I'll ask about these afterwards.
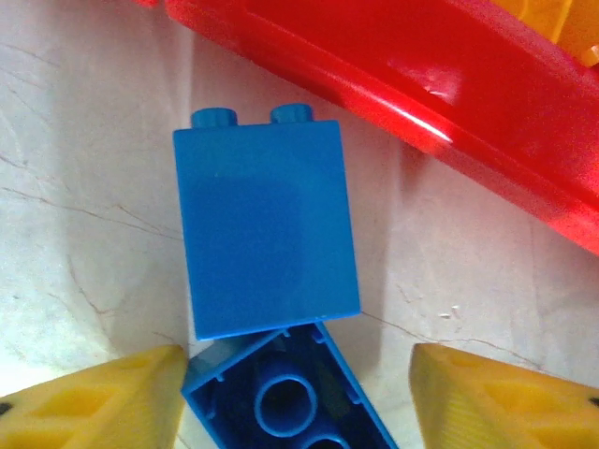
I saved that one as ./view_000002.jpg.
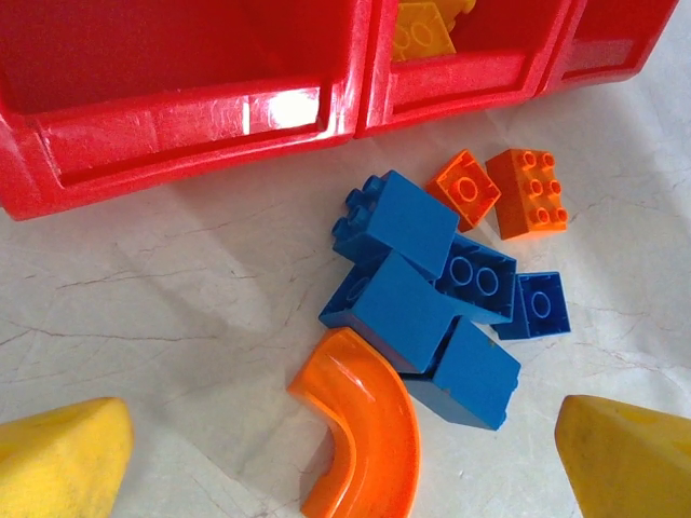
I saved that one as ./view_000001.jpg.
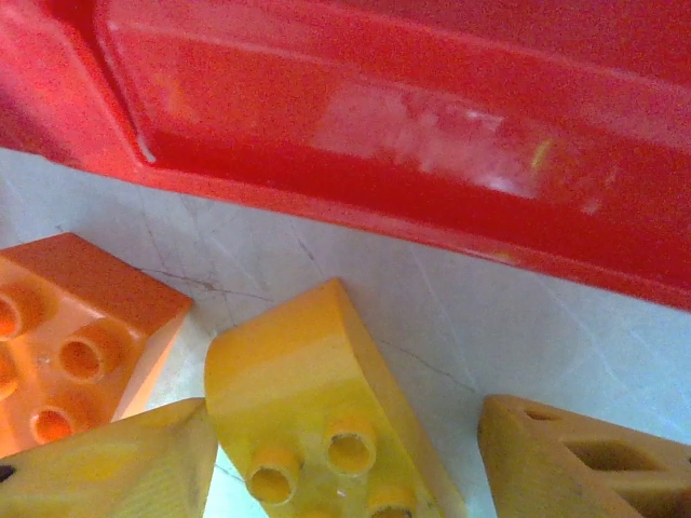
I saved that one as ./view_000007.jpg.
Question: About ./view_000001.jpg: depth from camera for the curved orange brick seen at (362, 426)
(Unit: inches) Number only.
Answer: 6.5

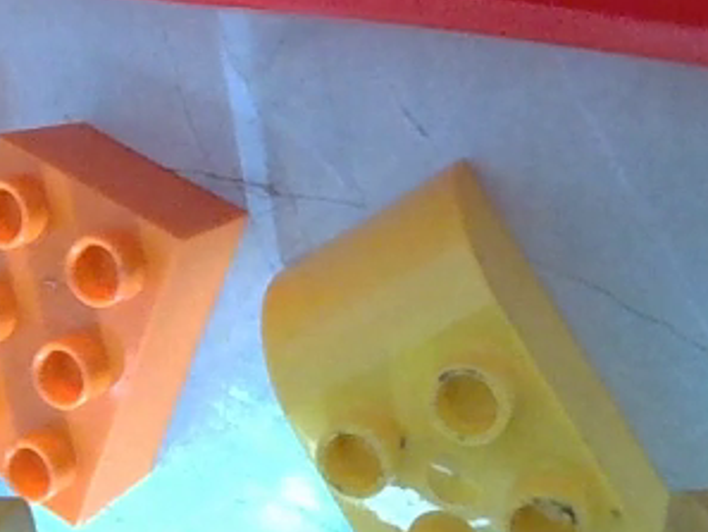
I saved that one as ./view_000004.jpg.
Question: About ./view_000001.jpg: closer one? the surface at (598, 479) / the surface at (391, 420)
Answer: surface at (598, 479)

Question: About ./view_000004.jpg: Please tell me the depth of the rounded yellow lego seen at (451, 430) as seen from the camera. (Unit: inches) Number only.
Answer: 4.2

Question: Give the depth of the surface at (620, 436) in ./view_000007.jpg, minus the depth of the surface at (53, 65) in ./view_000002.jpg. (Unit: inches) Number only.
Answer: -0.8

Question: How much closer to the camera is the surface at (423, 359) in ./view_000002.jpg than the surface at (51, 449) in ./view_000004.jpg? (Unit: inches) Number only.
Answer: 1.8

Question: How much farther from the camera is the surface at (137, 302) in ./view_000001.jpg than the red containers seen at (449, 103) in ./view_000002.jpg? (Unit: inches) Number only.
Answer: 3.3

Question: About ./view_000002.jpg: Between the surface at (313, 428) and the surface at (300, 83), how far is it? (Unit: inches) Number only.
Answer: 2.9

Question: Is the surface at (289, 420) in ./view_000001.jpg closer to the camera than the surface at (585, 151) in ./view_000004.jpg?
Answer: No

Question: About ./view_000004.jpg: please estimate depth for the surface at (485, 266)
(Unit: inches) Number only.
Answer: 4.2

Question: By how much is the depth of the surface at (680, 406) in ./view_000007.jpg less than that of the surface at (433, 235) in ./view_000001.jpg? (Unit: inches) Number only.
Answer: 3.5

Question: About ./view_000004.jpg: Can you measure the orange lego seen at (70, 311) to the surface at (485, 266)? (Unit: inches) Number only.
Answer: 2.2

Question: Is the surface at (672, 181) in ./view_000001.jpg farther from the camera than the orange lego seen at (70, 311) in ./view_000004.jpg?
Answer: Yes

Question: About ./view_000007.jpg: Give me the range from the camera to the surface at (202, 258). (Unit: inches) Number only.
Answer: 3.6

